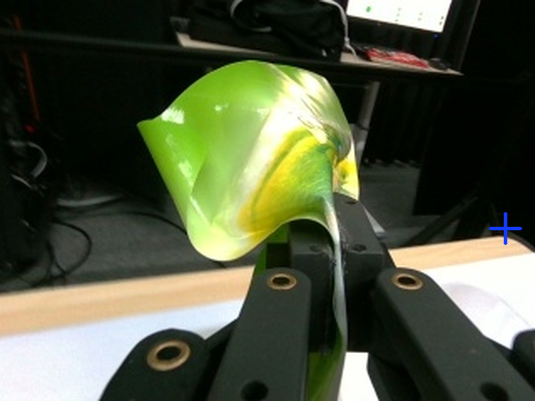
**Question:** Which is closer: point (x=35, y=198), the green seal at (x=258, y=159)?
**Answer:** When point (x=35, y=198) and the green seal at (x=258, y=159) are compared by distance to the camera, the closer is the green seal at (x=258, y=159).

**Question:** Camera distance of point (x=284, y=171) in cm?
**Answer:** The depth at point (x=284, y=171) is 9.6 centimetres.

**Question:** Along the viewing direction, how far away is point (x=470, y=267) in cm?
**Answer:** In this image, the depth of point (x=470, y=267) is roughly 42.1 centimetres.

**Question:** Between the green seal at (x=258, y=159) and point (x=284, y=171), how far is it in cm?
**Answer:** The distance from point (x=284, y=171) to the green seal at (x=258, y=159) is 0.8 centimetres.

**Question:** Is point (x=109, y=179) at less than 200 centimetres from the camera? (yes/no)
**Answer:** yes

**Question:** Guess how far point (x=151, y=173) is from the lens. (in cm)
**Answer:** The depth of point (x=151, y=173) is 134.9 centimetres.

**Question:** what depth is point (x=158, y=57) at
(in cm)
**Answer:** The depth at point (x=158, y=57) is 86.2 centimetres.

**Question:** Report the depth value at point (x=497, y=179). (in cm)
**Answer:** In this image, the depth of point (x=497, y=179) is roughly 132.6 centimetres.

